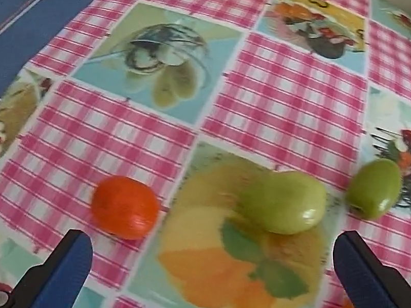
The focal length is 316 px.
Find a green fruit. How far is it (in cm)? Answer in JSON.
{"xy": [284, 202], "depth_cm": 17.7}
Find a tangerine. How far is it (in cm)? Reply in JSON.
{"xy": [125, 208], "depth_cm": 16.5}
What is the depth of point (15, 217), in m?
0.185
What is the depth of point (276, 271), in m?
0.189
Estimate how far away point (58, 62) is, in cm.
25.2
